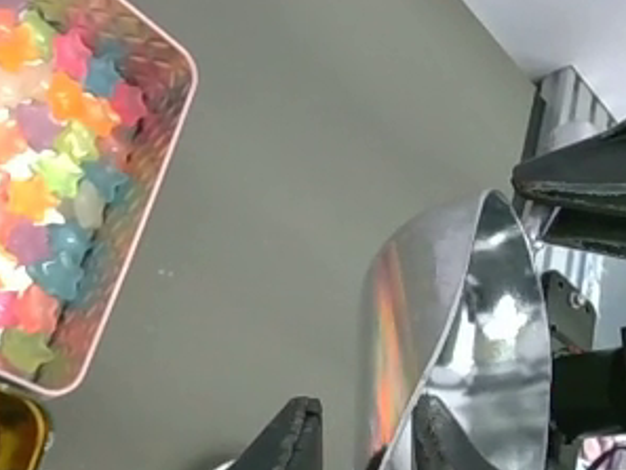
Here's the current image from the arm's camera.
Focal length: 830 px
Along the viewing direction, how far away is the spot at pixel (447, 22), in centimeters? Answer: 63.5 cm
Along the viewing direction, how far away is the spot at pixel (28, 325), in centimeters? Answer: 34.7 cm
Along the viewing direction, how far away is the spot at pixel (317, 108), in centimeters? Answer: 51.2 cm
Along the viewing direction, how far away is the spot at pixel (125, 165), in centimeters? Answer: 40.1 cm
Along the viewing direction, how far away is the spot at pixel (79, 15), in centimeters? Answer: 38.9 cm
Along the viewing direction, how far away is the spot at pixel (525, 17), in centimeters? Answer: 70.8 cm
